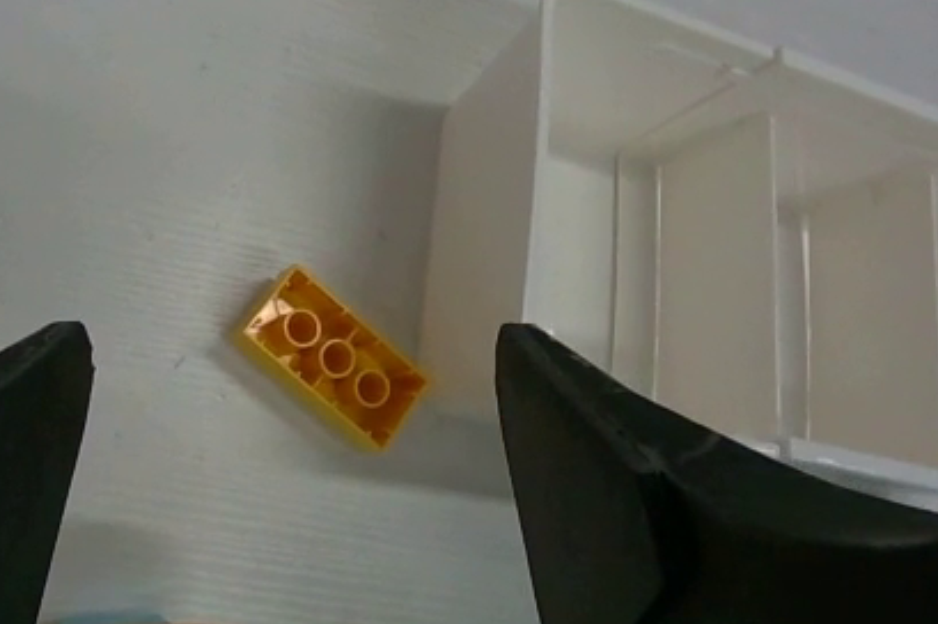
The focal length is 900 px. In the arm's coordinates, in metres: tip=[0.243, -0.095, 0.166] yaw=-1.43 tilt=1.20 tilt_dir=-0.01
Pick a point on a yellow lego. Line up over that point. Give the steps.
Yellow lego: pixel (301, 333)
Spot straight below the gripper: (145, 425)
Gap right in the picture ~ 0.050 m
Gap up in the picture ~ 0.031 m
Picture right, in the arm's axes = (cos(yaw), sin(yaw)) = (cos(-1.43), sin(-1.43)) = (0.140, -0.990)
Picture up, in the arm's axes = (-sin(yaw), cos(yaw)) = (0.990, 0.140)
Move = gap right * picture right + gap up * picture up = 0.050 * (0.140, -0.990) + 0.031 * (0.990, 0.140) = (0.038, -0.045) m
New position = tip + move = (0.243, -0.095) + (0.038, -0.045) = (0.281, -0.140) m
Distance to move = sqrt(0.038**2 + (-0.045)**2) = 0.059 m
Already lined up (within 0.02 m)? 0.059 >= 0.02, so no
